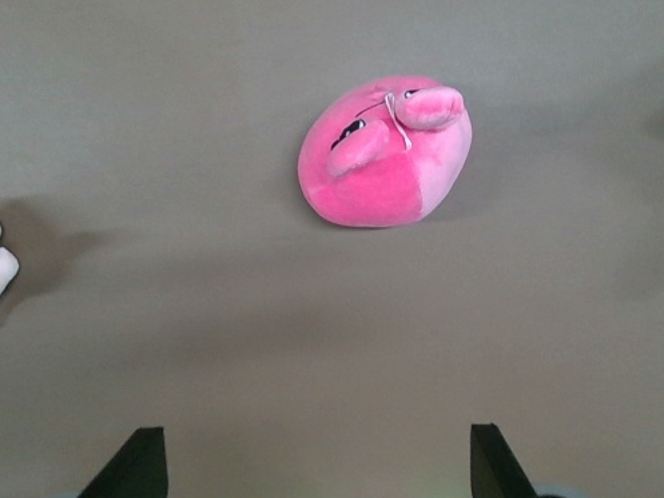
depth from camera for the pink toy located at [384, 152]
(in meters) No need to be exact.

0.46 meters

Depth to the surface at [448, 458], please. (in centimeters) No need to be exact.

68 centimeters

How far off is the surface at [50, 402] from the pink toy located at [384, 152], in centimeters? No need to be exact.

56 centimeters

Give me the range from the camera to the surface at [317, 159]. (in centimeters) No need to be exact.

50 centimeters

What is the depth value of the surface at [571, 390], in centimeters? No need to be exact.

66 centimeters

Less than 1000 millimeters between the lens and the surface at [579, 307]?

Yes

